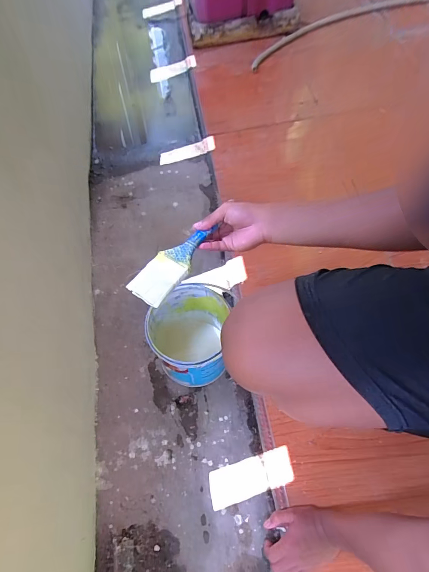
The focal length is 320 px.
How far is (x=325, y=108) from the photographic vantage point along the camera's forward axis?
48.52 inches

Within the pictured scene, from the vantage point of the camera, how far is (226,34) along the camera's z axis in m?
1.450

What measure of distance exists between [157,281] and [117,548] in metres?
0.540

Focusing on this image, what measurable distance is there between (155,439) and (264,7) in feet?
5.517

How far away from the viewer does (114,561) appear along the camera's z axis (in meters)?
0.555

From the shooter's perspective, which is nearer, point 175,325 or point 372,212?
point 372,212

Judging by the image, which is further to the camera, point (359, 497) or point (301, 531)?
point (359, 497)

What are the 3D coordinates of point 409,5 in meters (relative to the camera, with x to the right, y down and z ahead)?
(0.770, -1.098, 1.537)

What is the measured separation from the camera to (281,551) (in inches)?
20.09

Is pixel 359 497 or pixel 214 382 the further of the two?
pixel 214 382

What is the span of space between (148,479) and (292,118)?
1214 mm

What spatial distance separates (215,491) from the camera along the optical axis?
0.629 metres

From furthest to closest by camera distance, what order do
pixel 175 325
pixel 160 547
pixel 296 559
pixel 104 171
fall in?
pixel 104 171 > pixel 175 325 > pixel 160 547 > pixel 296 559

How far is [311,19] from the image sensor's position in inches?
58.83

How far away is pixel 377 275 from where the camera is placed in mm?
365

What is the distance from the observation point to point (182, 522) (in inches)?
23.62

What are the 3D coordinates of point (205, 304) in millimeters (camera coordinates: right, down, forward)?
(-25, 50, 753)

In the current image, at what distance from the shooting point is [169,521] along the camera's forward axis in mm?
602

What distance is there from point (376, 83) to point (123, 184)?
968 mm

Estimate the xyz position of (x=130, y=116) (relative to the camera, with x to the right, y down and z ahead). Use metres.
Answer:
(-0.335, -0.638, 1.325)

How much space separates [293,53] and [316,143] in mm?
532

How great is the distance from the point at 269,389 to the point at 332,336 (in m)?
0.083

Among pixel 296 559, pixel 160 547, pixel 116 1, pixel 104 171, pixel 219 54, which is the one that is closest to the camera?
pixel 296 559
